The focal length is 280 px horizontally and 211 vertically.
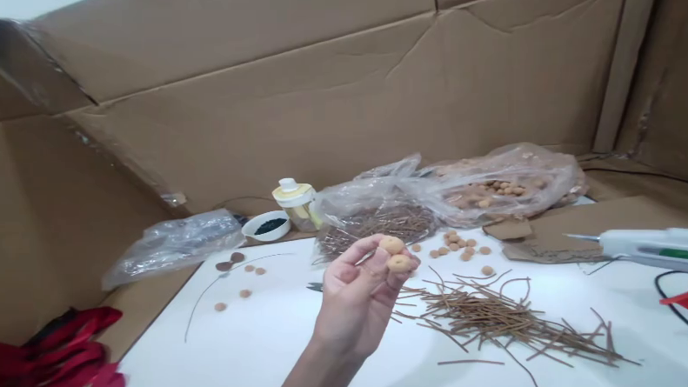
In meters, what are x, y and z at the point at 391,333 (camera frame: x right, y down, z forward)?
(0.064, 0.256, 0.361)

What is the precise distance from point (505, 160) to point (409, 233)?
0.816ft

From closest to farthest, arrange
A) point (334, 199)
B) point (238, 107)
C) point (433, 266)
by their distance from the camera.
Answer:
point (433, 266) < point (334, 199) < point (238, 107)

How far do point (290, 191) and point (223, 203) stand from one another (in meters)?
0.315

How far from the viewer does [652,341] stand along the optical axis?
0.817ft

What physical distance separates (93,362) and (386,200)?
0.595 metres

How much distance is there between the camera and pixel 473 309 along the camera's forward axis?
13.53 inches

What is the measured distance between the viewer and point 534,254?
403 mm

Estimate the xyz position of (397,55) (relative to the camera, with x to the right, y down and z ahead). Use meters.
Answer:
(0.102, -0.342, 0.543)

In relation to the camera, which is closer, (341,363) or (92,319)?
(341,363)

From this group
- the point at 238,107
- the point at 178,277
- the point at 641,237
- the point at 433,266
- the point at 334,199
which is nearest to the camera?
the point at 641,237

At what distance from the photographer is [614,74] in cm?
52.8

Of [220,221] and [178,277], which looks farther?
[220,221]

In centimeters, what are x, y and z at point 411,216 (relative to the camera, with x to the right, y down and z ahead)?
(13.6, 6.2, 54.4)

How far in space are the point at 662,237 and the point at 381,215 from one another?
388 mm

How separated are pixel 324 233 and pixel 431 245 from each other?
0.213 metres

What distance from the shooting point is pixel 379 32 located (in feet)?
1.715

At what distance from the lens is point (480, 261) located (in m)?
0.426

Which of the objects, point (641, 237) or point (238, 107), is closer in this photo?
point (641, 237)

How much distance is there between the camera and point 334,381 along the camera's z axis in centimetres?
20.2

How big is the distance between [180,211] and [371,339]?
77.5cm

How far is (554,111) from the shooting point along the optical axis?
23.47 inches

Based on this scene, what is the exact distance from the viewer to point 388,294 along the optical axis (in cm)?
21.6
